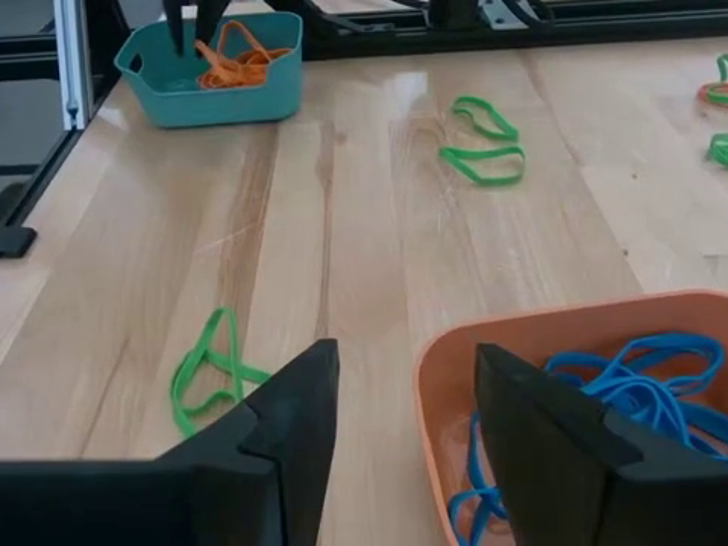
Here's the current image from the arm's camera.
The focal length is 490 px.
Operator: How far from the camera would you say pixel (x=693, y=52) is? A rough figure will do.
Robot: Roughly 49cm from the viewpoint.
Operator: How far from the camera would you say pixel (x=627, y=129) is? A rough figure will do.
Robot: Roughly 40cm from the viewpoint.
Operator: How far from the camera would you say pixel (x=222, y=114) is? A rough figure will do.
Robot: Roughly 42cm from the viewpoint.
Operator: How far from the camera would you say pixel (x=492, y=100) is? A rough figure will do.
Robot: Roughly 45cm from the viewpoint.
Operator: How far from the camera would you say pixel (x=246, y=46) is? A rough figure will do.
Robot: Roughly 46cm from the viewpoint.
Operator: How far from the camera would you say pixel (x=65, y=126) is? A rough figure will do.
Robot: Roughly 45cm from the viewpoint.
